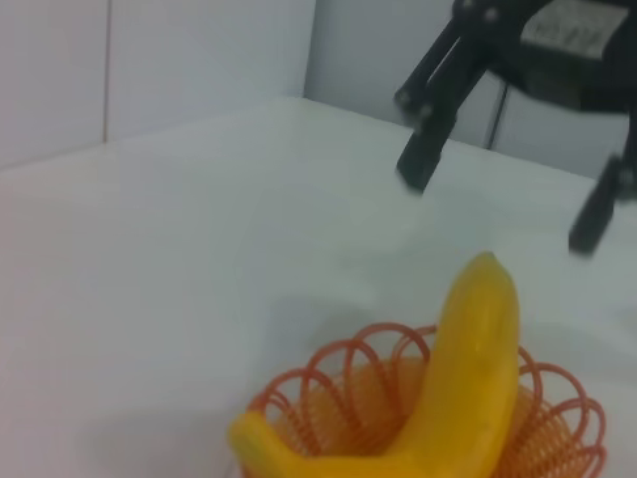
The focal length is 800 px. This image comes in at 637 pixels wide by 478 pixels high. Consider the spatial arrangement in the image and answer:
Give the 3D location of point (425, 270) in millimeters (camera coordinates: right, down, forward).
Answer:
(77, 23, 570)

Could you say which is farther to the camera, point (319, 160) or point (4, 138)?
point (319, 160)

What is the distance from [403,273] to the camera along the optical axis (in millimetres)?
559

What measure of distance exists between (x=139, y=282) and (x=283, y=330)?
0.096 m

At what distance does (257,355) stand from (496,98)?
66.6cm

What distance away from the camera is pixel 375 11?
1.013m

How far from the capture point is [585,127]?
96.7 centimetres

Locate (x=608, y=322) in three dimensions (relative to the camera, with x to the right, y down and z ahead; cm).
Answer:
(19.6, 5.7, 53.7)

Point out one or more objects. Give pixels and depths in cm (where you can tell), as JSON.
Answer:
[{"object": "basket", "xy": [560, 457], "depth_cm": 33.3}, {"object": "banana", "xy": [455, 430]}]

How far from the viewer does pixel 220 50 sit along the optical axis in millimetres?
846

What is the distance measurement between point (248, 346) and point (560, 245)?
32.9cm

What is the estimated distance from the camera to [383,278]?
0.545 metres

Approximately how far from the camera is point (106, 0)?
0.671 m

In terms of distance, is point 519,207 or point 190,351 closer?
point 190,351

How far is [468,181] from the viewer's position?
0.785 metres

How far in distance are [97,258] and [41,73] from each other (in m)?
0.198

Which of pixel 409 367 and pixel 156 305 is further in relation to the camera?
pixel 156 305

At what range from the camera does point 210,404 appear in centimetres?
38.3
